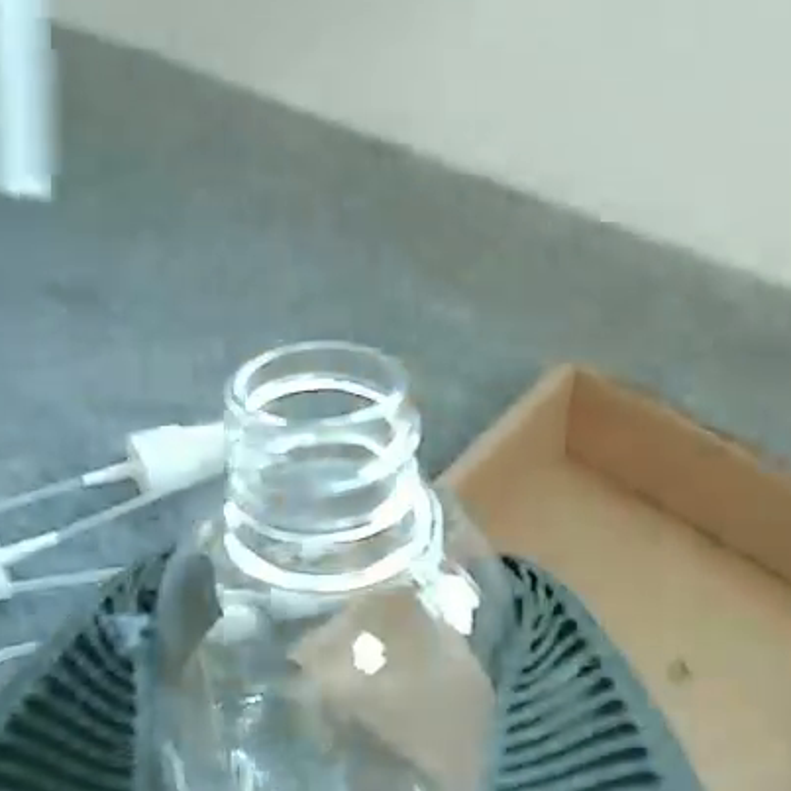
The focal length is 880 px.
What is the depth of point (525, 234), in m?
0.437
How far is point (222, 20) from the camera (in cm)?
50.9
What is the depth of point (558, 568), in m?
0.294
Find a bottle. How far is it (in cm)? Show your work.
Pixel: (330, 684)
Endpoints: (159, 604), (509, 604)
Size in the image = 509 - 159 = 350 px
Real size ≈ 4.2 cm
Distance from the camera = focal length × real size / size in the image = 880 × 4.2 / 350 = 10.6 cm
